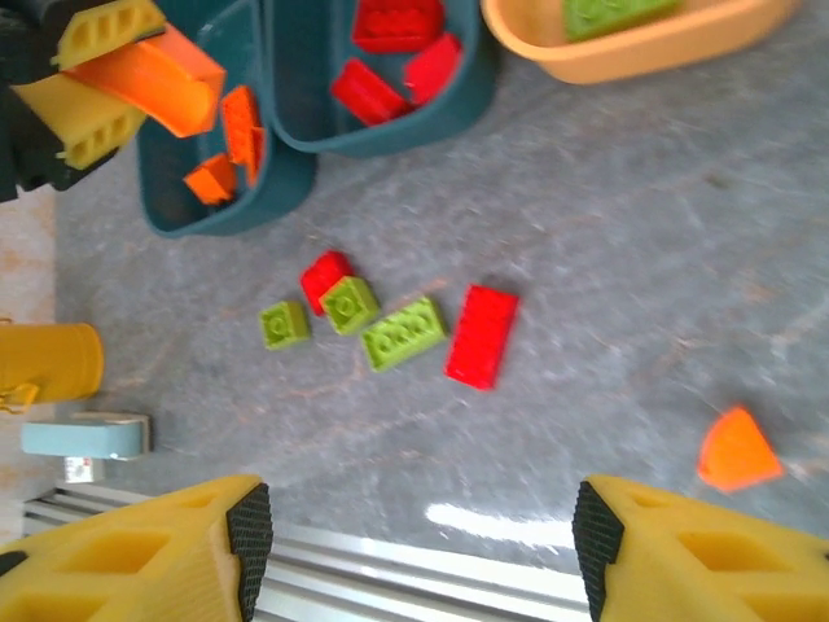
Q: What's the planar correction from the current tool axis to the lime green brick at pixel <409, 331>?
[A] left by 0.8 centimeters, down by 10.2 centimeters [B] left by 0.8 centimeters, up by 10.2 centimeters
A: A
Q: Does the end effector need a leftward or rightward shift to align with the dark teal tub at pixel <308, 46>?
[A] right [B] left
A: B
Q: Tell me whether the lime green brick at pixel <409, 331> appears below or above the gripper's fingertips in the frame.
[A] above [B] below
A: A
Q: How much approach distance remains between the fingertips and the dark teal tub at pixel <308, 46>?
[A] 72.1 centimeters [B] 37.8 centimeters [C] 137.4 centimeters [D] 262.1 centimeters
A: B
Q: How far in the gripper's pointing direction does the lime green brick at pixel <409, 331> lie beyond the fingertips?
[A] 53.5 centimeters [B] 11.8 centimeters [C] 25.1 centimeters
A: C
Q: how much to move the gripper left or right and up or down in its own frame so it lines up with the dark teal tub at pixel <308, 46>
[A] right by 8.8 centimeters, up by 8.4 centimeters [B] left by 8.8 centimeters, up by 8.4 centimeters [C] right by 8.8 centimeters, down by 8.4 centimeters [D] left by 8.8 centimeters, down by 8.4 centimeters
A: B
